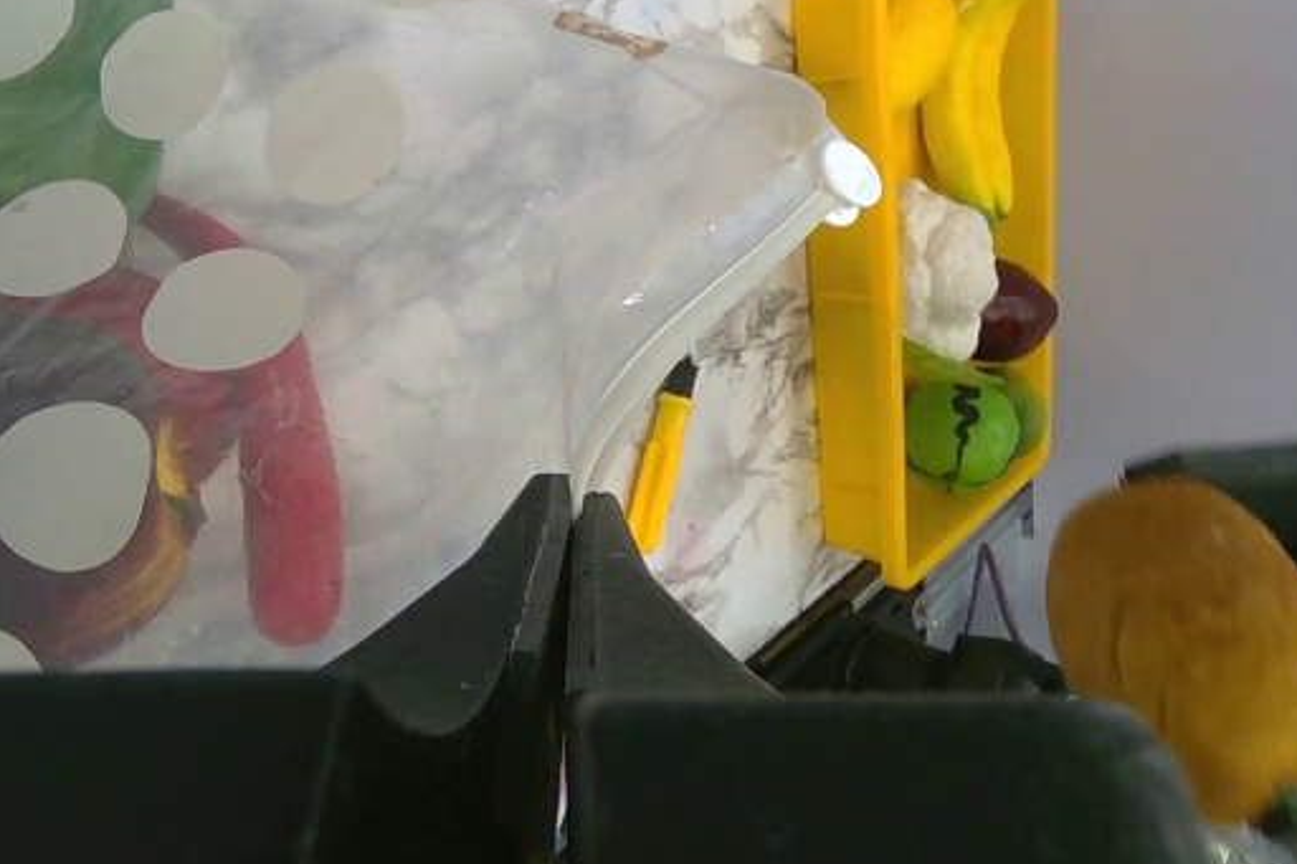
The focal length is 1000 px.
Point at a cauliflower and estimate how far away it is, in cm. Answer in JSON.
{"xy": [946, 264], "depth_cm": 56.2}
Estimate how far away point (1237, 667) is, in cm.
17.1
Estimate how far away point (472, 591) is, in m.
0.099
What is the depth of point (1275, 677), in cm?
16.8
